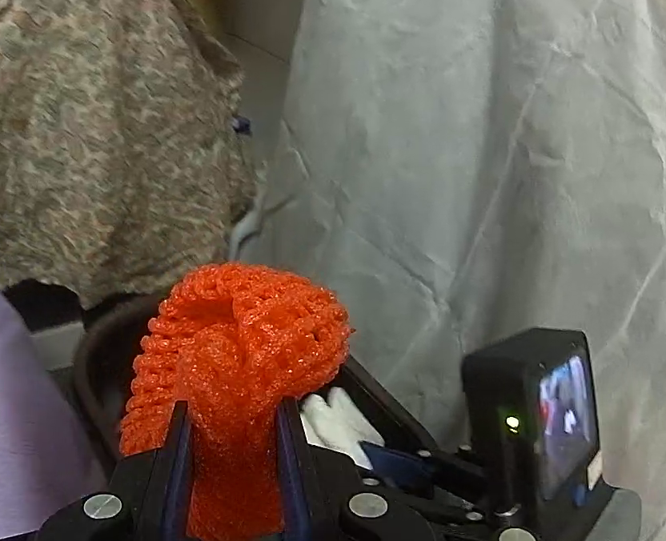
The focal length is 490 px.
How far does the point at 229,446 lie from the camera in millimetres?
104

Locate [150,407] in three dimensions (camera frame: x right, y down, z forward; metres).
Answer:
(-0.047, 0.036, 0.118)

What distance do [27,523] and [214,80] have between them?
74.1 cm

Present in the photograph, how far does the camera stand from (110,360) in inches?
15.37

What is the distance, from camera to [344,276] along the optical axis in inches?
20.85

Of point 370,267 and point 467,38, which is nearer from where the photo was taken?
point 467,38

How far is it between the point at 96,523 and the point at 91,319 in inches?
32.62

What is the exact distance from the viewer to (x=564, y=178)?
0.32 meters

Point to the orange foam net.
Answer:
[243,377]

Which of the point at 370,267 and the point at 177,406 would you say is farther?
the point at 370,267

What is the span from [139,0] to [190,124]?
21.5 cm

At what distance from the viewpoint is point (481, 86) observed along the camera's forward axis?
1.294 ft

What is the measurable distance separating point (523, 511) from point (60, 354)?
911 mm

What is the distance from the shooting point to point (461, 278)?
44.8 cm

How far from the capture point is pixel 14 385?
0.484 ft

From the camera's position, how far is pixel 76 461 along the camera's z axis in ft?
0.56

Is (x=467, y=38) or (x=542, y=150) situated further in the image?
(x=467, y=38)

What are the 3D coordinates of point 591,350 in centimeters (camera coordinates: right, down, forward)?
(18.8, 5.3, 31.4)
